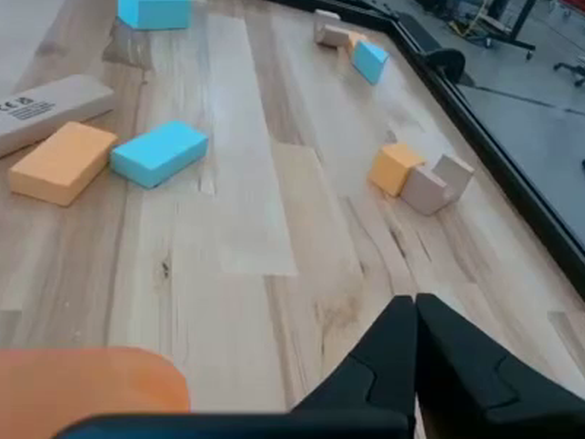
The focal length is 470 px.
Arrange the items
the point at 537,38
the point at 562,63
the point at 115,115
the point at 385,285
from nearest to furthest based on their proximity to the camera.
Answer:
1. the point at 385,285
2. the point at 115,115
3. the point at 562,63
4. the point at 537,38

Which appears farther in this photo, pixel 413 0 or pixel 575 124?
pixel 413 0

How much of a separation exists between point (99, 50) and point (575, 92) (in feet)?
13.087

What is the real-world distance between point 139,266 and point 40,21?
0.304m

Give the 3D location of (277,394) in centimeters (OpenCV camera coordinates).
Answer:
(-0.6, 8.2, 22.1)

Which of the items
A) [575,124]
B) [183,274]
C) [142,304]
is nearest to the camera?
[142,304]

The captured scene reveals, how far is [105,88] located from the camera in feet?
1.198

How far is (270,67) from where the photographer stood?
509 mm

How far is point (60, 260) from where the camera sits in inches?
10.02

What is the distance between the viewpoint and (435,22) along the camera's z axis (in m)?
3.774

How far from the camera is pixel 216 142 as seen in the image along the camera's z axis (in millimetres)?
374

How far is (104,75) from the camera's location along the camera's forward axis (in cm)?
40.9

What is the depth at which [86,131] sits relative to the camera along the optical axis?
31.7 cm

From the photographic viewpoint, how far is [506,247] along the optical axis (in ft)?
1.192

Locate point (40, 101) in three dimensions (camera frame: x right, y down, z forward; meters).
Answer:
(-0.159, -0.075, 0.331)

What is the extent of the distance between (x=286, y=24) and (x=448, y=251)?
16.77 inches

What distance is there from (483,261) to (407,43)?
444mm

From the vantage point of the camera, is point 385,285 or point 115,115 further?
point 115,115

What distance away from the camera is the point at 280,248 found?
0.299m

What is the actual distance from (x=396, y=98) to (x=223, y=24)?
0.711 feet

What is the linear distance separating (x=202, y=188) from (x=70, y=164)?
0.249 ft

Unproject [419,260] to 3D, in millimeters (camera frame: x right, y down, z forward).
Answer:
(90, 29, 323)
